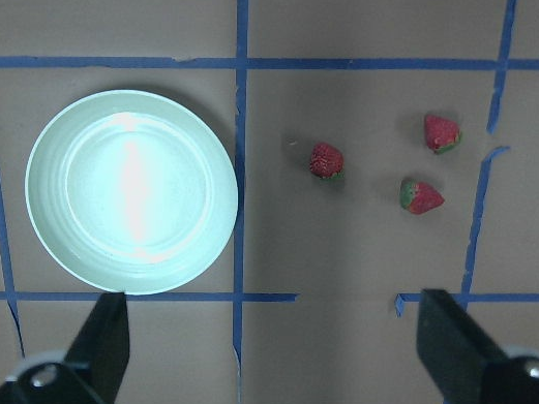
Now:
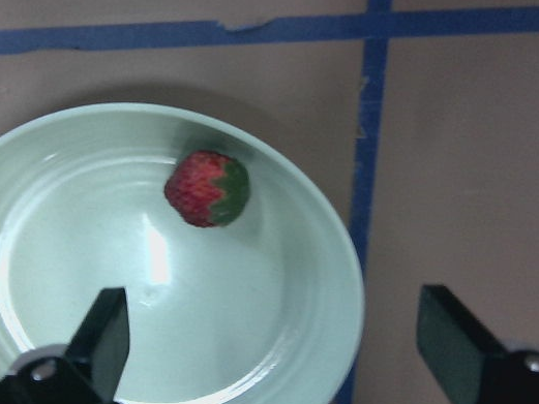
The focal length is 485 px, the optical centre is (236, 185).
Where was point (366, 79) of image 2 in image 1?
[238, 86]
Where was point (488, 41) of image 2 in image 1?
[291, 72]
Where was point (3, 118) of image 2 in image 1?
[70, 97]
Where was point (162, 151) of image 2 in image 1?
[144, 114]
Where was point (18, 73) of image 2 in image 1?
[79, 76]
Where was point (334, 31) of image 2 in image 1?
[223, 64]
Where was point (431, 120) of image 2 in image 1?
[269, 106]
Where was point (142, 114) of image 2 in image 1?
[136, 95]
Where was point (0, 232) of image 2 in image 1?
[64, 152]
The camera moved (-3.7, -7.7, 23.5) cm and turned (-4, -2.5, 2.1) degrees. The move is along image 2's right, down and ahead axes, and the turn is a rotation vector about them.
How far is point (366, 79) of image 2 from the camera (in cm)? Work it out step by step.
Same point in image 1: (238, 86)
Lens distortion: small
Corrected for the turn = (238, 86) rotated by (4, 2.5, -2.1) degrees = (255, 50)
Disparity in x = 255 - 366 = -111 px
Pixels from centre = 255 - 236 = 19 px
Depth = (focal length * move right - pixels from centre * move ahead) / disparity = (485 * (-3.7) - 19 * 23.5) / (-111) = (-1794.5 - 446.5) / (-111) = -2241 / (-111) = 20.2 cm
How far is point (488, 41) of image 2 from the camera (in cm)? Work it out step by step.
Same point in image 1: (291, 72)
Lens distortion: small
Corrected for the turn = (291, 72) rotated by (4, 2.5, -2.1) degrees = (309, 32)
Disparity in x = 309 - 488 = -179 px
Pixels from centre = 309 - 236 = 73 px
Depth = (focal length * move right - pixels from centre * move ahead) / disparity = (485 * (-3.7) - 73 * 23.5) / (-179) = (-1794.5 - 1715.5) / (-179) = -3510 / (-179) = 19.6 cm
